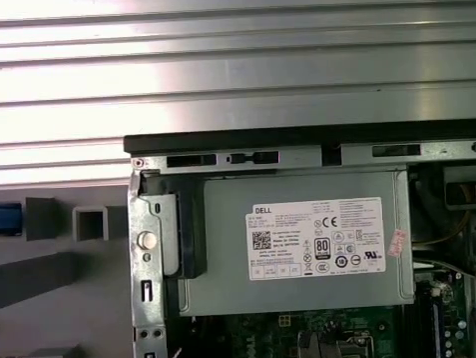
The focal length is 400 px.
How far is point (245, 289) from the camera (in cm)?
22.1
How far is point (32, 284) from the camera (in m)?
0.311
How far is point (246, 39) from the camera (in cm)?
38.6
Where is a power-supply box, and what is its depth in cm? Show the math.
Position in the image: (294, 243)
Opposite edges: (290, 175), (297, 309)
Size in the image = √((297 − 290)² + (309 − 175)²) = 134 px
Physical size ≈ 7.5 cm
Distance = focal length × physical size ÷ size in the image = 400 × 7.5 ÷ 134 = 22.4 cm
